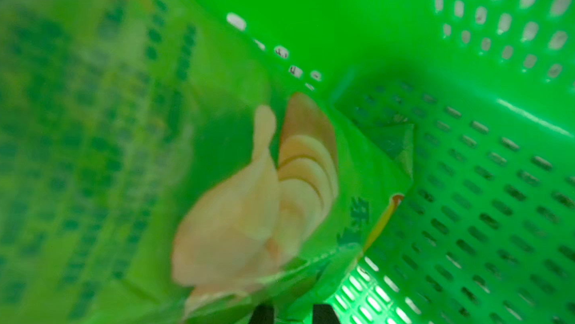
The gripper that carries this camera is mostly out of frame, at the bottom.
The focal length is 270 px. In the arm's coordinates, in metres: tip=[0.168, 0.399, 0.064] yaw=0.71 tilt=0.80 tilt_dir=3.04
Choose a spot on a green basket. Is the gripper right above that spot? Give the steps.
Green basket: at (498, 37)
Going straight down, the gripper lands at: (348, 283)
Offset right in the image ≈ 0.064 m
Offset up in the image ≈ 0.093 m
Image right, in the arm's axes = (cos(yaw), sin(yaw)) = (cos(0.71), sin(0.71)) = (0.758, 0.652)
Image up, in the arm's axes = (-sin(yaw), cos(yaw)) = (-0.652, 0.758)
Move = offset right * image right + offset up * image up = 0.064 * (0.758, 0.652) + 0.093 * (-0.652, 0.758) = (-0.012, 0.112) m
New position = tip + move = (0.168, 0.399) + (-0.012, 0.112) = (0.156, 0.511) m
Distance to move = sqrt((-0.012)^2 + 0.112^2) = 0.113 m
Lined up (within 0.02 m)? 0.113 >= 0.02, so no
